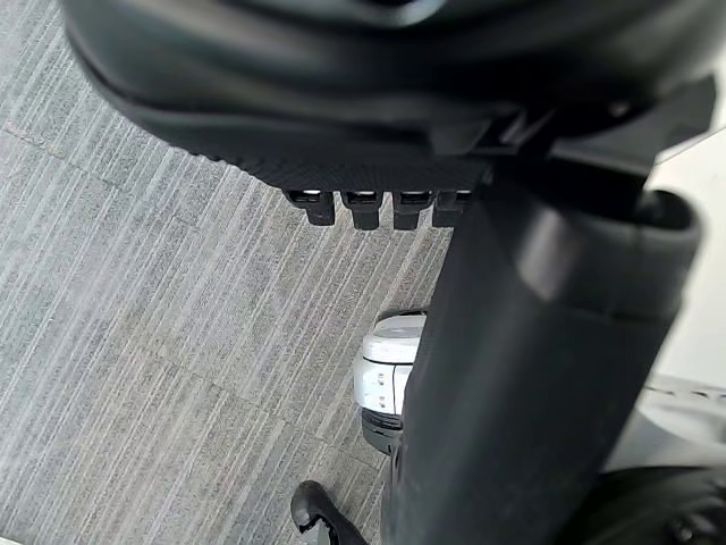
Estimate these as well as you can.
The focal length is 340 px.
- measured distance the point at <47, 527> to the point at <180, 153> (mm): 725
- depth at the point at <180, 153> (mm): 616
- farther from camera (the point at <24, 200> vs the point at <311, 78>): point at <24, 200>
